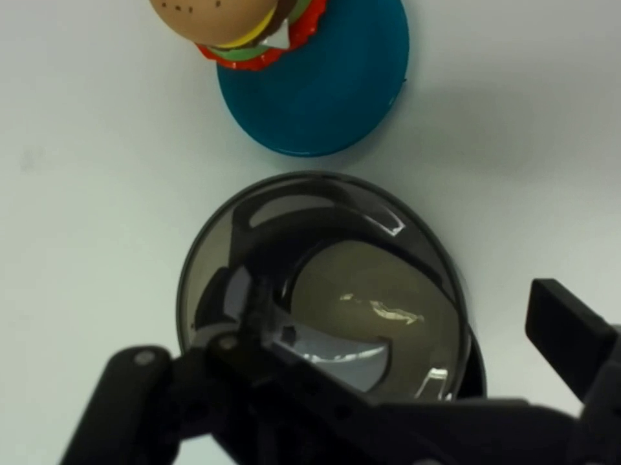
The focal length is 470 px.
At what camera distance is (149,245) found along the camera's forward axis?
0.286 meters

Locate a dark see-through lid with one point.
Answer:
(370, 285)

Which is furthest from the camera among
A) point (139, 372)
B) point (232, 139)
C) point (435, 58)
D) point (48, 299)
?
point (48, 299)

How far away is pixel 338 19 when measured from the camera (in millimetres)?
225

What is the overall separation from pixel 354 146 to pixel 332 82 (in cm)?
3.3

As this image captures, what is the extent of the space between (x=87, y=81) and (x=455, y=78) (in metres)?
0.206

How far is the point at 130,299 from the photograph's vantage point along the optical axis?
298mm

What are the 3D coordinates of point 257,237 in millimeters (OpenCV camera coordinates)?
(-20, 2, 183)

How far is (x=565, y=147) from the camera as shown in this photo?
21.1cm

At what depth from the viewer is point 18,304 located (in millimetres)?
328

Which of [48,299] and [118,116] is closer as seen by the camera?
[118,116]

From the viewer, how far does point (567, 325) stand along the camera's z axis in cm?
13.7

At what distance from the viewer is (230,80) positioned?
0.244 metres

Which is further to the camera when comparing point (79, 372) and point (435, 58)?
point (79, 372)

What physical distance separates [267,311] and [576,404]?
0.587 ft

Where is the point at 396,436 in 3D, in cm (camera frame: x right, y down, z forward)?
(1.4, 3.3, 7.6)

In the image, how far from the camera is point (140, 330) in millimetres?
301

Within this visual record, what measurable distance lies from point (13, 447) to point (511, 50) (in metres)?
0.425
